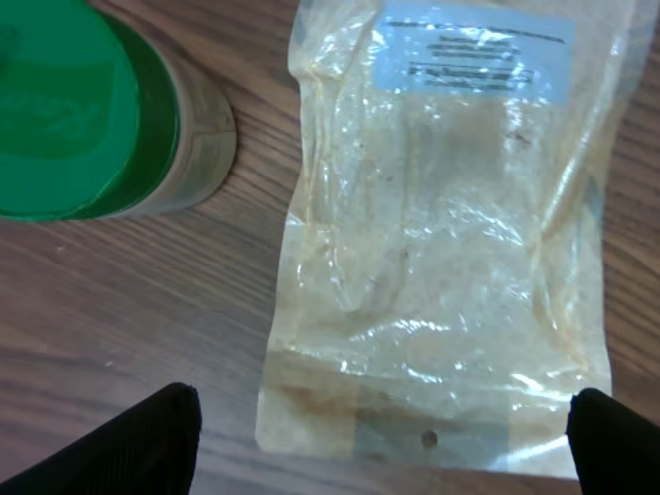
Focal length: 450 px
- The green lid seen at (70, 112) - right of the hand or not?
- No
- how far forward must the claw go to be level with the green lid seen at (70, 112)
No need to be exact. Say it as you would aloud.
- Fifty-four millimetres
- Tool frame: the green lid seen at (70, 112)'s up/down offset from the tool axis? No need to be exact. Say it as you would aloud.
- Fifty-four millimetres up
